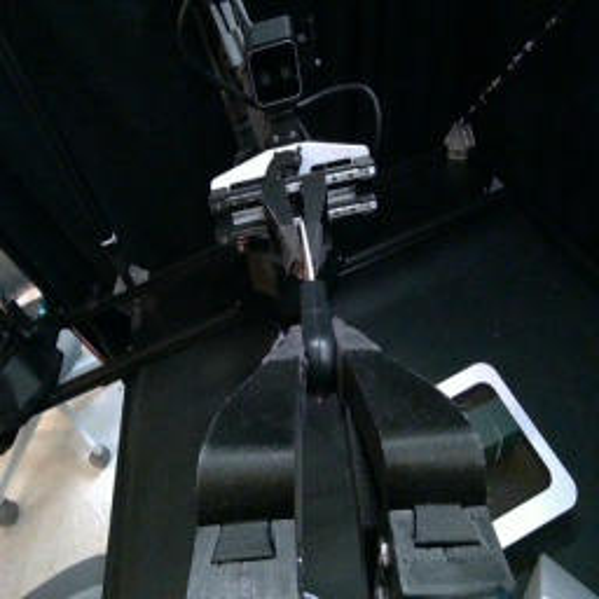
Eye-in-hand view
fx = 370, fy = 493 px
Operator: Does the spot at pixel (211, 125) lie beyond 100 centimetres of the camera?
Robot: no
Operator: Does the spot at pixel (267, 408) lie beyond 20 centimetres of the camera?
Robot: no
Operator: Does the spot at pixel (160, 459) lie beyond 20 centimetres of the camera?
Robot: yes
Operator: Does the spot at pixel (560, 181) lie beyond 30 centimetres of the camera?
Robot: yes
Operator: Does the spot at pixel (427, 108) lie beyond 94 centimetres of the camera?
Robot: no
Operator: Does the spot at pixel (319, 450) lie beyond 70 centimetres of the camera?
Robot: no
